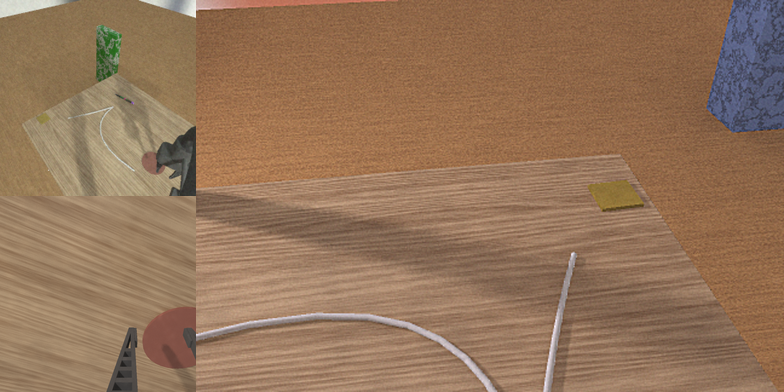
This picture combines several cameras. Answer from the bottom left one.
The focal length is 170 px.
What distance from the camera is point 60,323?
0.726 ft

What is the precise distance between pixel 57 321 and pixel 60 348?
0.148 ft

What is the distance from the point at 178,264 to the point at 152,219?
52 mm

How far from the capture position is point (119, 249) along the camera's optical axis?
168mm

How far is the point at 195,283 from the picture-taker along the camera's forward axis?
6.72 inches

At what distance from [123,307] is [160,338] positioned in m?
0.064

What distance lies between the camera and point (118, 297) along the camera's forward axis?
0.193 meters

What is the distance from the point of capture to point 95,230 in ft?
0.538

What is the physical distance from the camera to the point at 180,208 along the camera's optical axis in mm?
142

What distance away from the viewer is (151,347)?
0.214m

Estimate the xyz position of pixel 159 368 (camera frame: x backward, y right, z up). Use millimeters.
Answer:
(-236, 88, -108)

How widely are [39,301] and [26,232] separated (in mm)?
75

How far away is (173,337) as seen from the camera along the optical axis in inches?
7.95

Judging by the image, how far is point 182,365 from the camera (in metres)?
0.222

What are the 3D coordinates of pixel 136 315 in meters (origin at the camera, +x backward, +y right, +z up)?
(-0.200, 0.046, -0.026)

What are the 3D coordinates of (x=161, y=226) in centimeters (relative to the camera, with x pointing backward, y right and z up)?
(-15.2, 5.9, 6.3)
